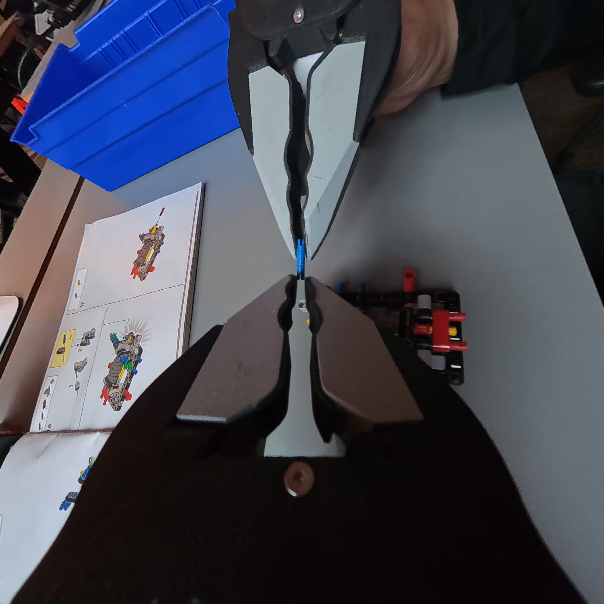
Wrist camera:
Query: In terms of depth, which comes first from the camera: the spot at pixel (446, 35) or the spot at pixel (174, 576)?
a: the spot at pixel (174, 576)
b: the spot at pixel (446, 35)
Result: a: the spot at pixel (174, 576)
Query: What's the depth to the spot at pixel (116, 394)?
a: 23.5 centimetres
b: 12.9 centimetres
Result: a: 23.5 centimetres
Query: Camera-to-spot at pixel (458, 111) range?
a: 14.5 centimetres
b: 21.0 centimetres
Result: b: 21.0 centimetres
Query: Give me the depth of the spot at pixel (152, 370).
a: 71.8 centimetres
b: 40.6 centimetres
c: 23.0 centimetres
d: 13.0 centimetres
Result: c: 23.0 centimetres
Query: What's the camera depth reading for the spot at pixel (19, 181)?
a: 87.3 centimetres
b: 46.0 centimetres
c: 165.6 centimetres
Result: c: 165.6 centimetres
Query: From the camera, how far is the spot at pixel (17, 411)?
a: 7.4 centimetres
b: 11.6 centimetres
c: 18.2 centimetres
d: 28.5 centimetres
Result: d: 28.5 centimetres
